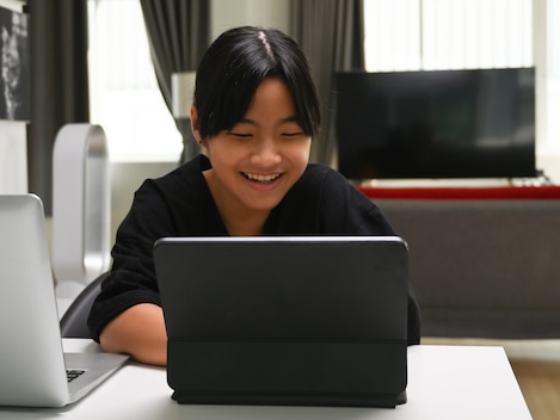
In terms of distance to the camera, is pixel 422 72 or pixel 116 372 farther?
pixel 422 72

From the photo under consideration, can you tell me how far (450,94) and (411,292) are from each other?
16.3 ft

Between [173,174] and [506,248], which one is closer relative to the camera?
[173,174]

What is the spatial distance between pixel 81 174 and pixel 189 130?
153 inches

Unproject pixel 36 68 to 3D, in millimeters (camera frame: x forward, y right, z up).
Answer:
(6321, -1718, 999)

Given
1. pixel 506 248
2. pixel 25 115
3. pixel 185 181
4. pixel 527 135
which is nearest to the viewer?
pixel 185 181

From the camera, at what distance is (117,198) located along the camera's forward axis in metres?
6.54

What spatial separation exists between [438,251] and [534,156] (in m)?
2.90

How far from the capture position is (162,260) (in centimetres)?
84

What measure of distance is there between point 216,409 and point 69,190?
4.57 feet

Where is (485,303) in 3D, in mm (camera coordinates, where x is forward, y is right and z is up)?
(3253, 759, -346)

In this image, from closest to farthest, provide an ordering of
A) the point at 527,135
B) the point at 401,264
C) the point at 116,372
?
the point at 401,264, the point at 116,372, the point at 527,135

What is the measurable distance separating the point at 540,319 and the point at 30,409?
2652mm

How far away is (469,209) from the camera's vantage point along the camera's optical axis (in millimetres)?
3117

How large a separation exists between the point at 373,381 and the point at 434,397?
0.07 meters

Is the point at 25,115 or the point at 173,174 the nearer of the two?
the point at 173,174

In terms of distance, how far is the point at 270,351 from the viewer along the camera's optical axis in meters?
0.87

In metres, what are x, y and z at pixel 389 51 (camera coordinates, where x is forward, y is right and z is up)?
(6.28, 0.78, 1.13)

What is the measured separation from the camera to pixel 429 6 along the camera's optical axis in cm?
619

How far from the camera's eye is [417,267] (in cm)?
326

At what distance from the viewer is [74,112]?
636 centimetres

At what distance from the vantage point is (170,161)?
21.2ft

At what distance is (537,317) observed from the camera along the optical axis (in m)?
3.24
